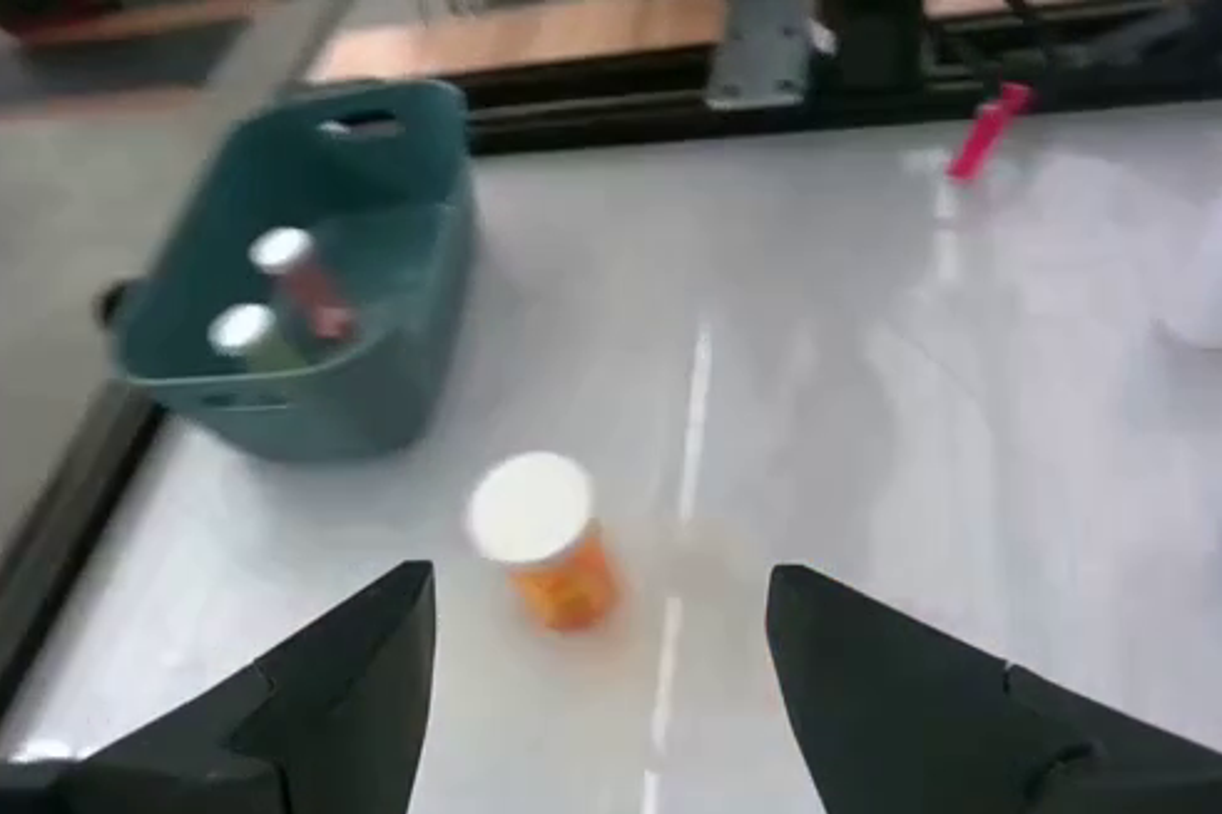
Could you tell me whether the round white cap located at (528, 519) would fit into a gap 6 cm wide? yes
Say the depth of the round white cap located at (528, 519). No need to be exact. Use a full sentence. The z-distance from the camera to the round white cap located at (528, 519) is 28 cm.
